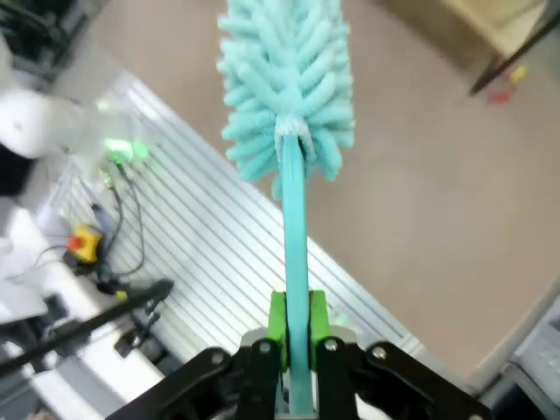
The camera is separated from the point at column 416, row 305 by 0.52 metres.
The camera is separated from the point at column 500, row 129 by 0.46 metres.
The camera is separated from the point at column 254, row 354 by 0.10 metres.
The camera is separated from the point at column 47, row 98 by 0.44 metres.
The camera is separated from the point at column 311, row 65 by 0.12 metres.
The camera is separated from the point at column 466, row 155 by 0.48 metres.
